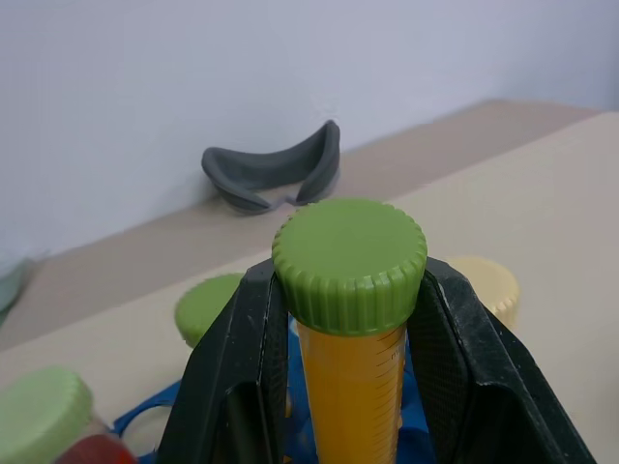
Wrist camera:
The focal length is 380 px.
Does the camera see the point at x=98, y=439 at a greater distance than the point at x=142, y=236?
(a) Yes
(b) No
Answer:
(b) No
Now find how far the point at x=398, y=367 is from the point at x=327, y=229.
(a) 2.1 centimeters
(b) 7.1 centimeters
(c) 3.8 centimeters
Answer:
(c) 3.8 centimeters
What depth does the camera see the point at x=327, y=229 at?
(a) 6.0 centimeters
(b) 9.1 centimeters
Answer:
(b) 9.1 centimeters
